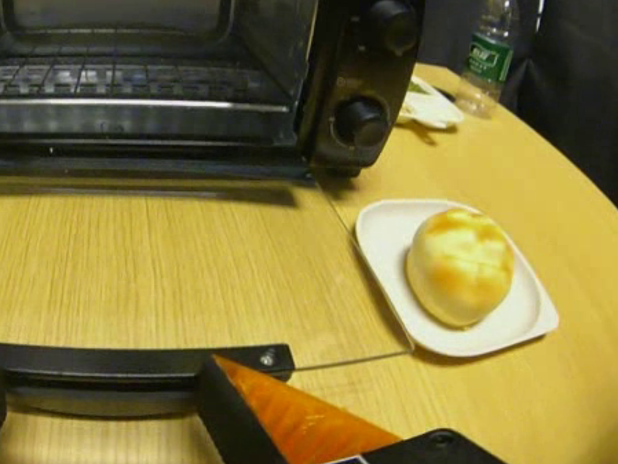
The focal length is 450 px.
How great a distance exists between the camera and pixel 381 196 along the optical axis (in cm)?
32.2

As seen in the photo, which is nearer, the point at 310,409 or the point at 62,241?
the point at 310,409

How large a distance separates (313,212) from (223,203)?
2.30 inches

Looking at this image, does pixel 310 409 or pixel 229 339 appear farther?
pixel 229 339

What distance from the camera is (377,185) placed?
33.1cm

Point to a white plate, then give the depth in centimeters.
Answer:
(387, 234), 28.5 centimeters

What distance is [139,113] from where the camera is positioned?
0.239m

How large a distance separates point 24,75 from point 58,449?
0.869ft

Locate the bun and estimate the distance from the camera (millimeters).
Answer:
[460,263], 225 millimeters

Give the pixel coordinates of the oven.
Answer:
(131, 41)

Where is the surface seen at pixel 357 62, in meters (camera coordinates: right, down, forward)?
(0.034, -0.102, 0.231)

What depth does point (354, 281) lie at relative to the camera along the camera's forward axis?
249mm

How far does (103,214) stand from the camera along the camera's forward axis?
0.230 metres

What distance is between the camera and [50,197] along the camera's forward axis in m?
0.226

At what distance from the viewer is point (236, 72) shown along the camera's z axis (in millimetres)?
295

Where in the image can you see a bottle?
(489, 58)

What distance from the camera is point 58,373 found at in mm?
127

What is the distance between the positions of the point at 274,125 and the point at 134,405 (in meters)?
0.196

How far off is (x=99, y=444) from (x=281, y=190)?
20.6 centimetres

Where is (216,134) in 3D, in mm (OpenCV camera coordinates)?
(-54, -67, 256)
